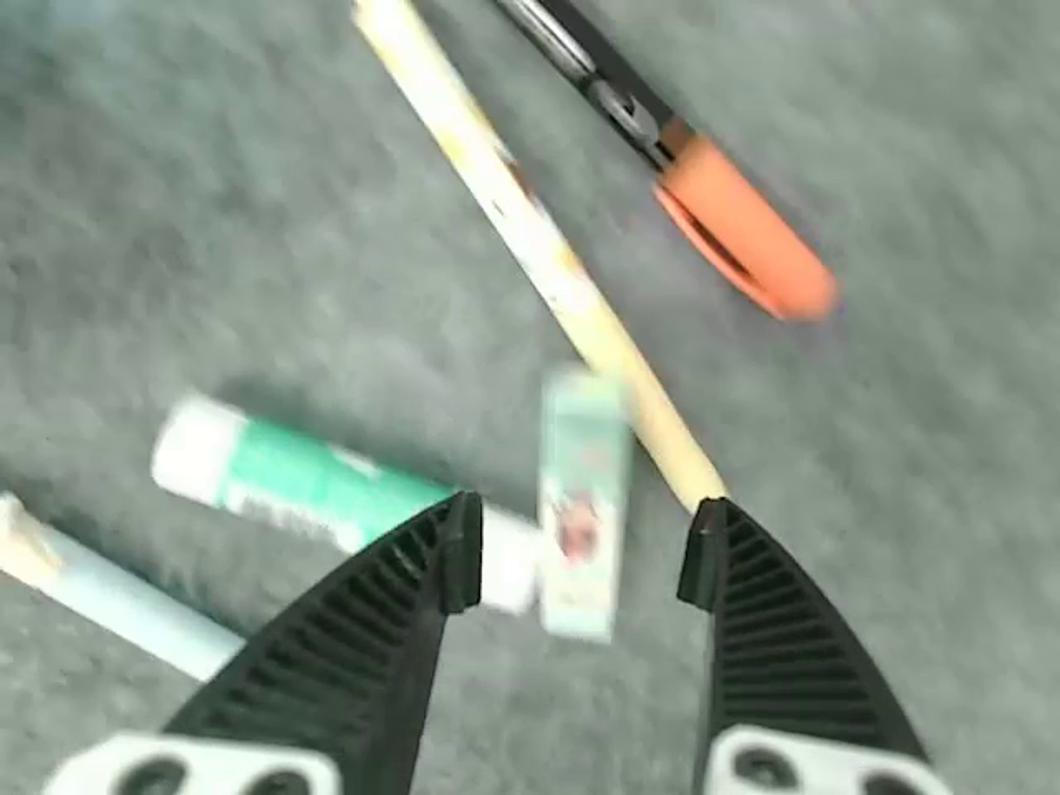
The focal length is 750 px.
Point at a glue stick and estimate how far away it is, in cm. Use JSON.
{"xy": [317, 482], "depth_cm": 15.7}
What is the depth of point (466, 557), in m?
0.12
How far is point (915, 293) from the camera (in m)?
0.17
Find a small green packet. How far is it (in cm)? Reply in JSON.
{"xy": [583, 499], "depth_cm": 15.7}
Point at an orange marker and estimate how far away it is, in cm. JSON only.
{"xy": [713, 197], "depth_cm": 15.1}
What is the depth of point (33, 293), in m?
0.15
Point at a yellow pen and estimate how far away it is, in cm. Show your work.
Location: (530, 249)
Endpoints: (519, 261), (560, 233)
Span in pixels = √((560 − 519)² + (261 − 233)²) = 50 px
Real span ≈ 1.0 cm
Distance from the camera = focal length × real span / span in pixels = 750 × 1.0 / 50 = 15.0 cm
